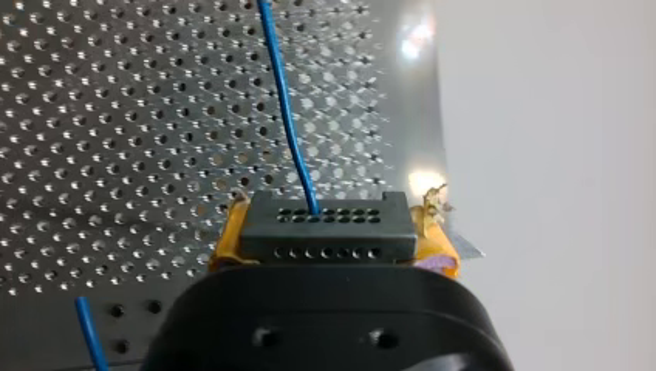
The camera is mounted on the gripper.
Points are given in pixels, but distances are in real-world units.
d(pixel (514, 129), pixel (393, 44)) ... 0.13 meters
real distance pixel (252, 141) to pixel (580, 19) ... 0.31 meters
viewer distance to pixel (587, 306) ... 0.45 meters
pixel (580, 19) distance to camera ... 0.42 meters
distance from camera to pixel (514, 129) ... 0.42 meters
